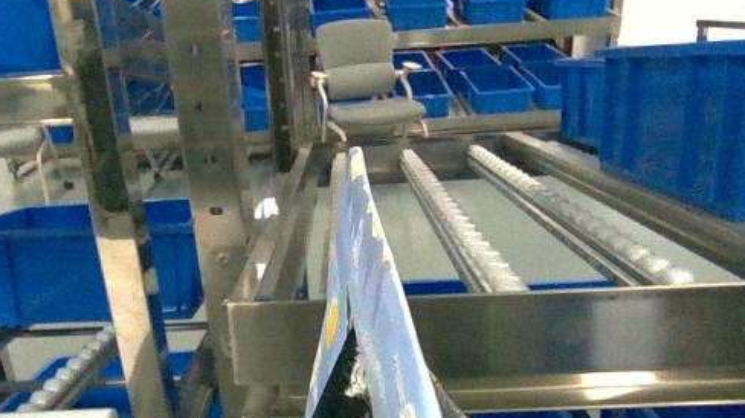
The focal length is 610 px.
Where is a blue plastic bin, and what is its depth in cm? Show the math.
Pixel: (695, 124)
Edges: (694, 45), (694, 205)
Size in the image = 205 - 45 = 160 px
Physical size ≈ 17.2 cm
Distance from the camera = focal length · physical size / size in the image = 610 · 17.2 / 160 = 65.6 cm
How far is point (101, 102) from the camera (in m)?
0.512
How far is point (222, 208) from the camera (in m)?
0.575
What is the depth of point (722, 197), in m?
0.617
